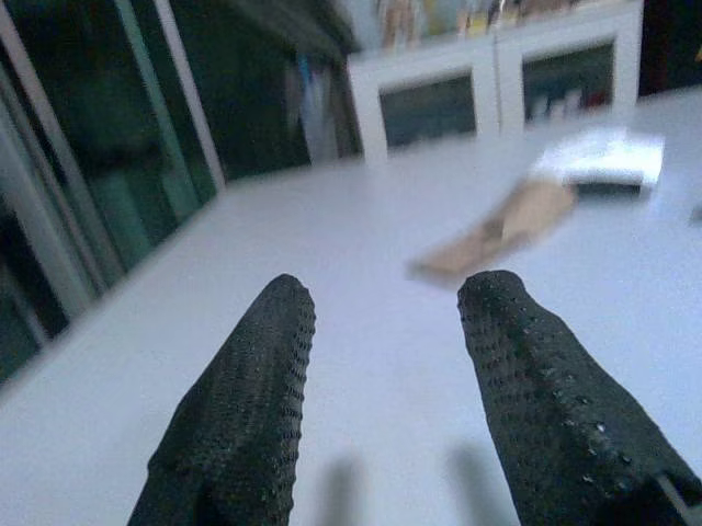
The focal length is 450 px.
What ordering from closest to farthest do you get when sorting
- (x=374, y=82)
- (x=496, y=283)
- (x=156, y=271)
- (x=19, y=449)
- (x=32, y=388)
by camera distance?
1. (x=496, y=283)
2. (x=19, y=449)
3. (x=32, y=388)
4. (x=156, y=271)
5. (x=374, y=82)

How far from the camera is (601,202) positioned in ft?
1.114

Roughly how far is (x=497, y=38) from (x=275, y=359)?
119.9cm

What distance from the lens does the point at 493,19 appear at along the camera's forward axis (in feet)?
4.298

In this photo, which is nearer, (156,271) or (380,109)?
(156,271)

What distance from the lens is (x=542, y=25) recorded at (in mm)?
1067

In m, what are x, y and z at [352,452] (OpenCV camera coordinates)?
(-0.001, 0.068, 0.161)

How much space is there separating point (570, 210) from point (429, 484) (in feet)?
0.866

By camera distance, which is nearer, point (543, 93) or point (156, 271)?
point (156, 271)

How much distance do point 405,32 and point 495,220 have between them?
3.772ft

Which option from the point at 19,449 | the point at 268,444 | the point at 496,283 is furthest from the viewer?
the point at 19,449

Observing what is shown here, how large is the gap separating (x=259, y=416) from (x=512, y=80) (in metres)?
1.223

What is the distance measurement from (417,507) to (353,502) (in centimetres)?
2.1

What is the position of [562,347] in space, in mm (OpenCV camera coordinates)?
(31, 13, 67)

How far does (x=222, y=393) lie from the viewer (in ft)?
0.209

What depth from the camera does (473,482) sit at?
0.138 metres

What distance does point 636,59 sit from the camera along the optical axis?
43.91 inches

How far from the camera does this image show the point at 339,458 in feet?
0.525

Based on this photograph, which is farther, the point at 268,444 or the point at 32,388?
the point at 32,388

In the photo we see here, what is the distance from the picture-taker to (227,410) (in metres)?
0.062

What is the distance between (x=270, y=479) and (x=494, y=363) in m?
0.044

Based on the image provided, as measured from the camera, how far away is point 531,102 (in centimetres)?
121.6

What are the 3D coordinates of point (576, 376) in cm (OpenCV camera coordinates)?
(3.1, 1.6, 6.3)
